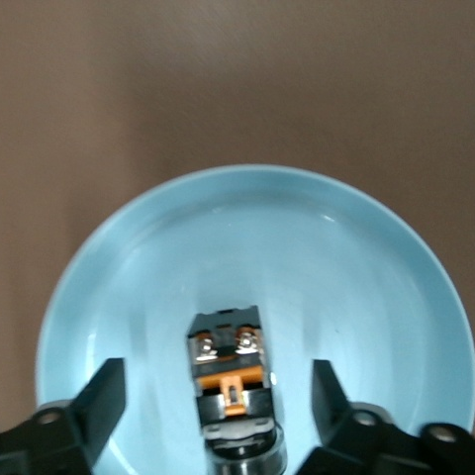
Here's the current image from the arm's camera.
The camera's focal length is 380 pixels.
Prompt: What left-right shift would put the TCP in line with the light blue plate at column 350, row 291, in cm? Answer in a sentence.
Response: The side offset from the fingertips to the light blue plate at column 350, row 291 works out to 5.9 cm to the right.

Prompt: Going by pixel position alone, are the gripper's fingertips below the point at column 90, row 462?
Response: No.

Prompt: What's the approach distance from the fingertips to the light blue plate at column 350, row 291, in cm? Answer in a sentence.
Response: To be level with the light blue plate at column 350, row 291, the gripper must still advance 1.3 cm.

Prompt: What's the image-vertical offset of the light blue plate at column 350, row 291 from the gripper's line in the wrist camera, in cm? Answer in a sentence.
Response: Viewed through the wrist-mounted camera, the light blue plate at column 350, row 291 is displaced vertically from the gripper's boresight by 3.9 cm up.

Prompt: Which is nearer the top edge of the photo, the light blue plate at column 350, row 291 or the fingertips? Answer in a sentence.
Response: The light blue plate at column 350, row 291 is nearer the top of the photo than the fingertips.

